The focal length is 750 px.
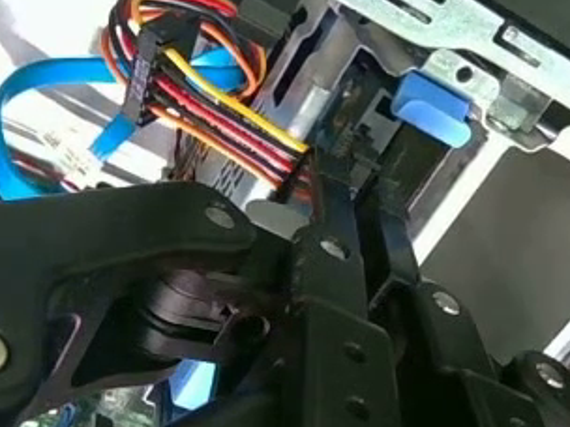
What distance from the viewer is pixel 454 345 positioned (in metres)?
0.12

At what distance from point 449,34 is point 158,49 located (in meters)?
0.06

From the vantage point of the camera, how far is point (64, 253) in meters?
0.09

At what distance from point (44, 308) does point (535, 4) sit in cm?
9.7

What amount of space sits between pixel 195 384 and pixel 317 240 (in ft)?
0.24

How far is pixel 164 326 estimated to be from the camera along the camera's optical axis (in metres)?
0.12

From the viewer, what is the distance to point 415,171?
0.17 meters

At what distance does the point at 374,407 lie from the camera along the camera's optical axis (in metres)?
0.09

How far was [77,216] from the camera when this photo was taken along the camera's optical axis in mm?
98

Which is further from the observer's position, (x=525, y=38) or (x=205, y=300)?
(x=525, y=38)

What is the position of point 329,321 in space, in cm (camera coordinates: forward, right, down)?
(9.9, 0.6, 1.4)

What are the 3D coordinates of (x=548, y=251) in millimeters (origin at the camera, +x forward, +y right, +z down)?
(217, 77, 11)

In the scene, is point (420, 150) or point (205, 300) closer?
point (205, 300)

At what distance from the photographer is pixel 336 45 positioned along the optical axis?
16.5cm

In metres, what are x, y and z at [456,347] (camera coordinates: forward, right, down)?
(0.117, 0.027, 0.021)

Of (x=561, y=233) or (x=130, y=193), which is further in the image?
(x=561, y=233)

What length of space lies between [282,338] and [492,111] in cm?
8.2

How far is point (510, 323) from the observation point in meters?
0.21

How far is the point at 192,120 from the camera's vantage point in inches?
6.21

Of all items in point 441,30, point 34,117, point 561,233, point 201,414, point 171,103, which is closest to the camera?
point 201,414

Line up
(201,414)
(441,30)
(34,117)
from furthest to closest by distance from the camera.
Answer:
(34,117) > (441,30) > (201,414)

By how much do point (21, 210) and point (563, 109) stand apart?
0.12 meters
